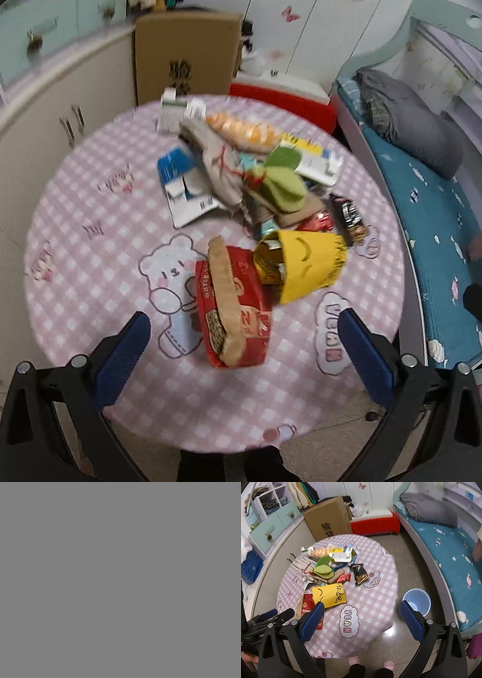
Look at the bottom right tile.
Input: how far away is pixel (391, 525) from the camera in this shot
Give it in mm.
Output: 1297 millimetres
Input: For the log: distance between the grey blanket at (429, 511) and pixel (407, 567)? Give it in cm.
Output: 82.4 centimetres
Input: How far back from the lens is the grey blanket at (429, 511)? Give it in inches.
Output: 29.7 inches
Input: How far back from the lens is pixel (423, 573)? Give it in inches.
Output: 40.1 inches
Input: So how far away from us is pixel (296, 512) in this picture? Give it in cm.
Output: 76.1 centimetres
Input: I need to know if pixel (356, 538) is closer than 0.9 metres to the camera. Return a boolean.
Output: true
